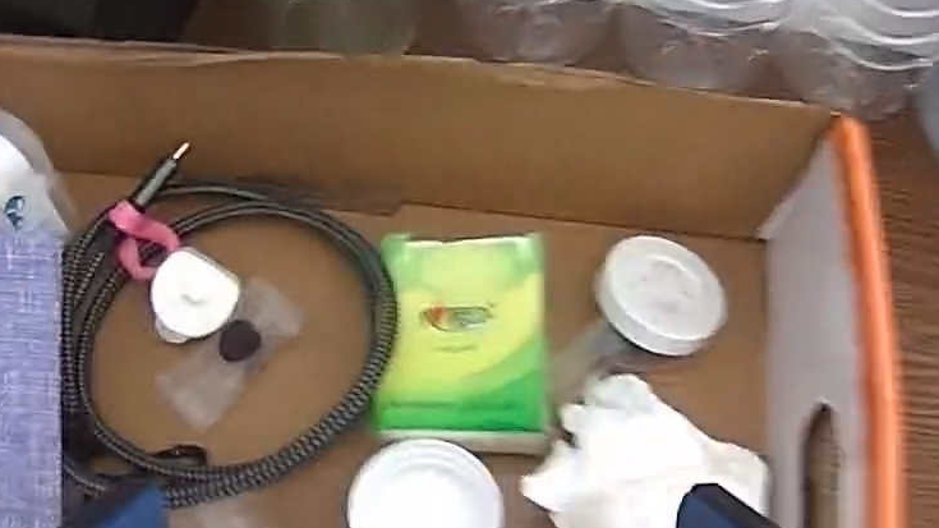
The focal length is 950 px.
**If a spotlight crossed the photo starting at the left edge, would it light the round white lid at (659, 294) after or before lighting the centre?**
after

**Counting pixel columns from the left edge, does the round white lid come after the middle column?**
yes

